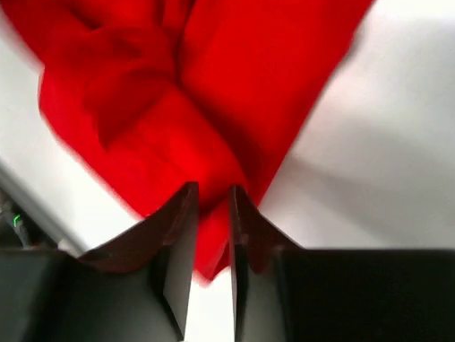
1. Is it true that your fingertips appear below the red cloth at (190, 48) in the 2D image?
yes
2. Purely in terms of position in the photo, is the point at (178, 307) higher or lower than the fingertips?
lower
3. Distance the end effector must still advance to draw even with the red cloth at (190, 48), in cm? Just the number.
10.1
